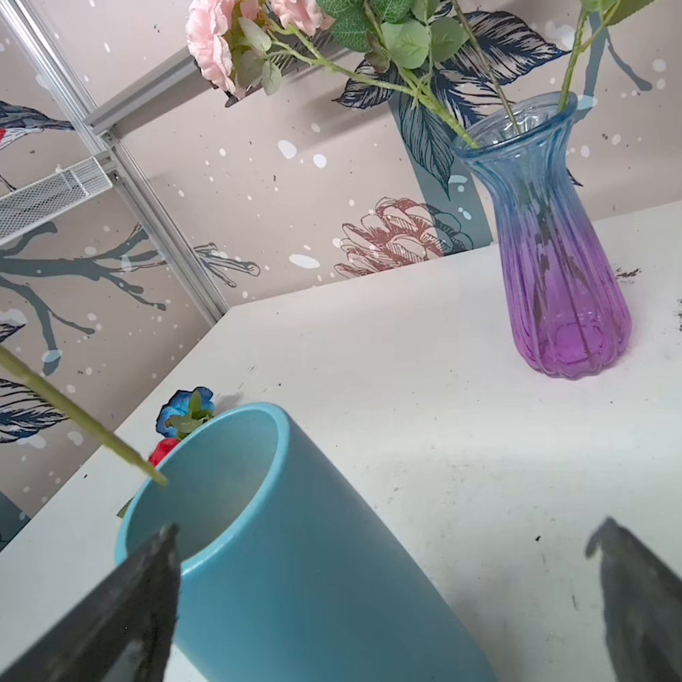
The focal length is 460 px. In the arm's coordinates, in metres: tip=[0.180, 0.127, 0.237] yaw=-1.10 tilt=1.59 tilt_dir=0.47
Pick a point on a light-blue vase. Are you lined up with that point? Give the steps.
Light-blue vase: pixel (313, 613)
Where the gripper would land if it went straight down: below the picture
Offset right in the picture ≈ -0.054 m
Offset up in the picture ≈ 0.033 m
Picture right, in the arm's axes = (cos(yaw), sin(yaw)) = (cos(-1.10), sin(-1.10)) = (0.454, -0.891)
Picture up, in the arm's axes = (-sin(yaw), cos(yaw)) = (0.891, 0.454)
Move = offset right * picture right + offset up * picture up = -0.054 * (0.454, -0.891) + 0.033 * (0.891, 0.454) = (0.005, 0.063) m
Goal = tip + move = (0.180, 0.127) + (0.005, 0.063) = (0.185, 0.190) m
Length of the move = sqrt(0.005^2 + 0.063^2) = 0.063 m
Lined up (within 0.02 m)? 0.063 >= 0.02, so no
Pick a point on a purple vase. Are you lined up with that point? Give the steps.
Purple vase: pixel (568, 312)
Where the gripper would land if it went straight down: below the picture
Offset right in the picture ≈ 0.098 m
Offset up in the picture ≈ 0.280 m
Picture right, in the arm's axes = (cos(yaw), sin(yaw)) = (cos(-1.10), sin(-1.10)) = (0.454, -0.891)
Picture up, in the arm's axes = (-sin(yaw), cos(yaw)) = (0.891, 0.454)
Move = offset right * picture right + offset up * picture up = 0.098 * (0.454, -0.891) + 0.280 * (0.891, 0.454) = (0.294, 0.040) m
Goal = tip + move = (0.180, 0.127) + (0.294, 0.040) = (0.474, 0.167) m
Length of the move = sqrt(0.294^2 + 0.040^2) = 0.297 m
Lined up (within 0.02 m)? 0.297 >= 0.02, so no
